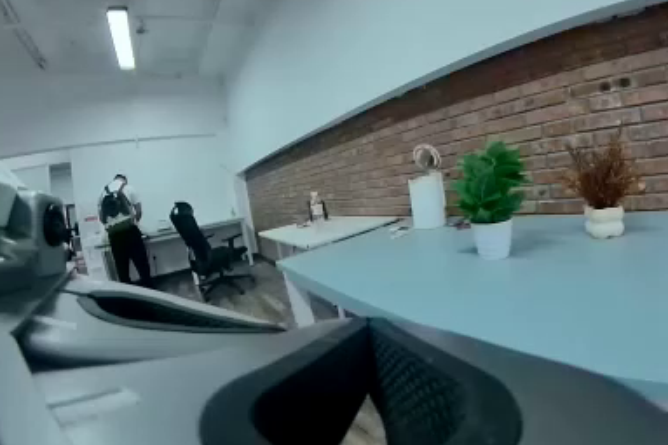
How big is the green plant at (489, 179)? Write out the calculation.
Real size ≈ 16.9 cm
Edges: (484, 151), (498, 221)
Size in pixels = √((498 − 484)² + (221 − 151)²) = 71 px
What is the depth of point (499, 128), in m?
0.982
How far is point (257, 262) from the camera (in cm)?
346.2
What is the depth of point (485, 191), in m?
0.563
